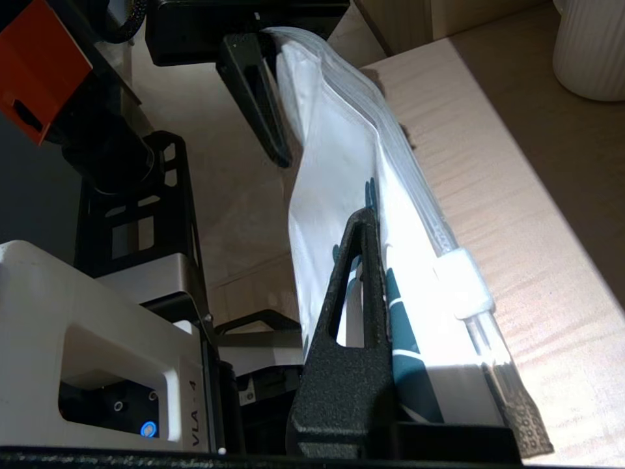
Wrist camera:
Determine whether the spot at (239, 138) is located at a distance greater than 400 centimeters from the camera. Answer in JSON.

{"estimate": false}

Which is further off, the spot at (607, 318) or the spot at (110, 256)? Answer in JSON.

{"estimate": "spot at (110, 256)"}

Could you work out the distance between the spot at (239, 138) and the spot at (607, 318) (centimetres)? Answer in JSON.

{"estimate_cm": 146.7}

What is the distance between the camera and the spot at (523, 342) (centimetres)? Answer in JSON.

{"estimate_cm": 25.7}

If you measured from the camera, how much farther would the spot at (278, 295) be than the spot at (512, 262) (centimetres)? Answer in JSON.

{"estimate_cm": 87.9}

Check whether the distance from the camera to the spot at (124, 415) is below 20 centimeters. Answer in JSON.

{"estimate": false}

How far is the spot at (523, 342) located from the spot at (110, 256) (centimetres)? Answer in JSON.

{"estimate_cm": 47.8}

